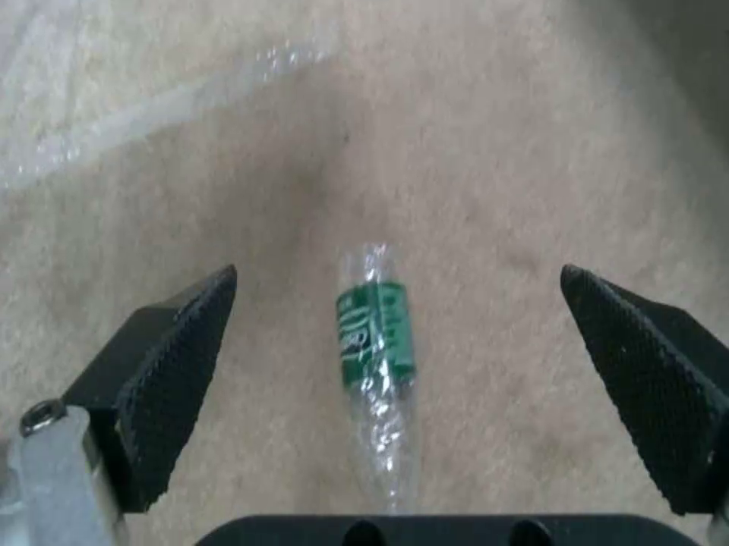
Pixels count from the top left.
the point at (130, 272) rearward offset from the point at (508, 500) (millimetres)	111
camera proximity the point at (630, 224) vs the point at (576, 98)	point at (630, 224)
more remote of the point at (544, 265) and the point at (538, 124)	point at (538, 124)
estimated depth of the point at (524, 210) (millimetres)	388
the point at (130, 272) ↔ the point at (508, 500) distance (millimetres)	421
